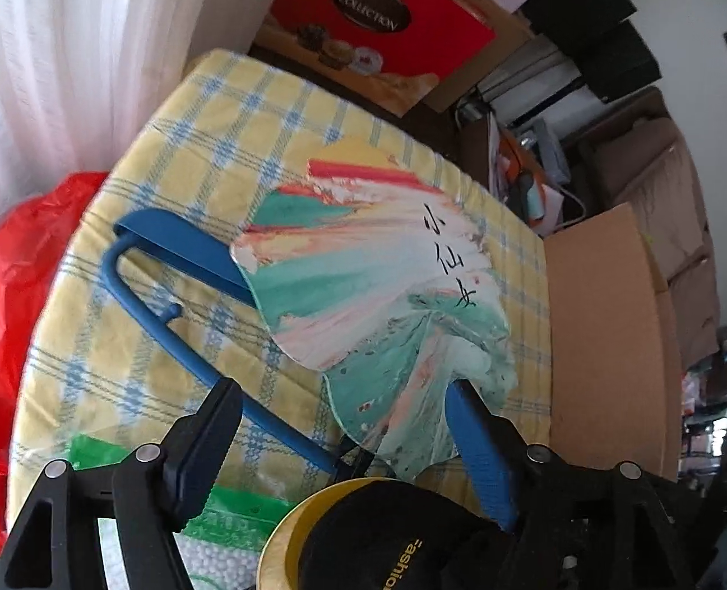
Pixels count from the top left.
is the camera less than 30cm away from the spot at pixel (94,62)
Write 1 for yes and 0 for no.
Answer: 1
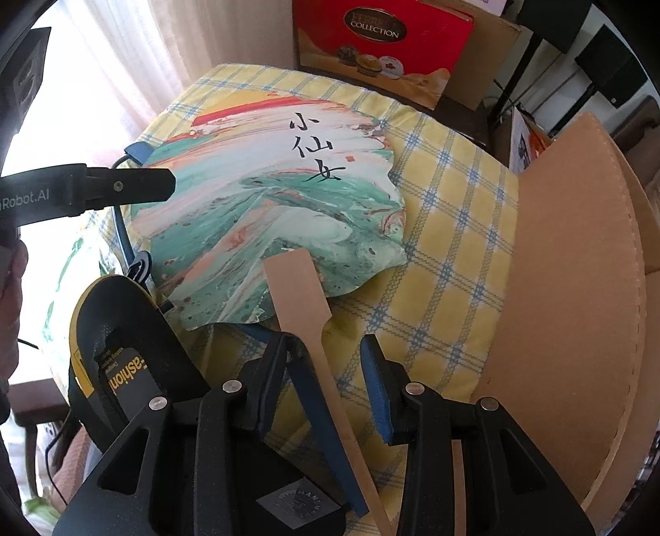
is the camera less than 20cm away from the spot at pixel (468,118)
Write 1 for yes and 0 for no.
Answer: 0
